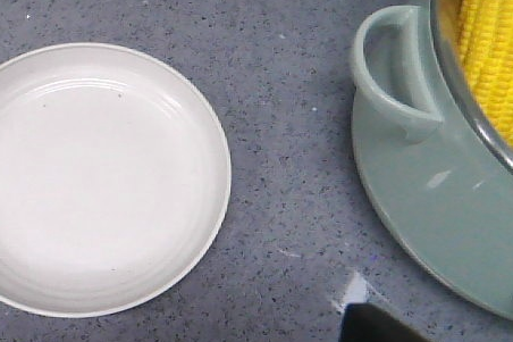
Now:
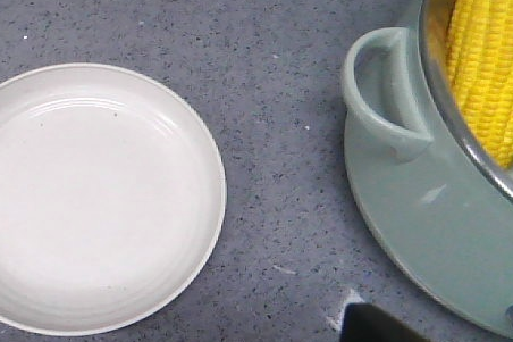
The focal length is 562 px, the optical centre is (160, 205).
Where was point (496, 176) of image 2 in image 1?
[508, 157]
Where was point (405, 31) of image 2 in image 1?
[416, 9]
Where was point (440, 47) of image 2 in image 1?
[452, 25]
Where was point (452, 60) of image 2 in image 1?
[464, 39]
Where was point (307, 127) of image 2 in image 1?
[313, 109]
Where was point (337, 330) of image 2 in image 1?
[340, 317]
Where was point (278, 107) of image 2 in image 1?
[285, 88]
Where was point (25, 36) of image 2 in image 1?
[27, 16]
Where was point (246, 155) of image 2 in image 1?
[252, 136]
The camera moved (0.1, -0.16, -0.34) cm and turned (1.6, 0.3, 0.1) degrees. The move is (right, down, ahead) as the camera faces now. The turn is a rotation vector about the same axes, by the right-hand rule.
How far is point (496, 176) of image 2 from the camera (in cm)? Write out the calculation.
In image 1: (508, 157)
Lens distortion: small
Without the rotation = (508, 157) rotated by (-1.6, -0.3, -0.1) degrees = (503, 172)
Parallax in x = 503 - 496 = 7 px, too small to triangulate
Depth ≈ 26.2 cm
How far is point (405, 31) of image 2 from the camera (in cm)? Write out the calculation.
In image 1: (416, 9)
Lens distortion: small
Without the rotation = (416, 9) rotated by (-1.6, -0.3, -0.1) degrees = (410, 26)
Parallax in x = 410 - 405 = 5 px, too small to triangulate
Depth ≈ 30.7 cm
